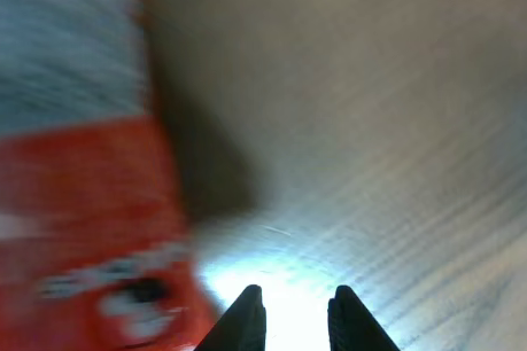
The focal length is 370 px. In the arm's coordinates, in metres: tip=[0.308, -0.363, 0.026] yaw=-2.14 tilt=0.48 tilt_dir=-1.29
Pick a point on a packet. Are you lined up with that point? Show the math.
Packet: pixel (38, 174)
Going straight down, the gripper lands at: (260, 265)
Gap right in the picture: about -0.057 m
Gap up in the picture: about 0.035 m
Picture right, in the arm's axes = (cos(yaw), sin(yaw)) = (cos(-2.14), sin(-2.14)) = (-0.539, -0.842)
Picture up, in the arm's axes = (-sin(yaw), cos(yaw)) = (0.842, -0.539)
Move = gap right * picture right + gap up * picture up = -0.057 * (-0.539, -0.842) + 0.035 * (0.842, -0.539) = (0.060, 0.029) m
New position = tip + move = (0.308, -0.363) + (0.060, 0.029) = (0.368, -0.334) m
Distance to move = sqrt(0.060^2 + 0.029^2) = 0.067 m
Lined up (within 0.02 m)? 0.067 >= 0.02, so no
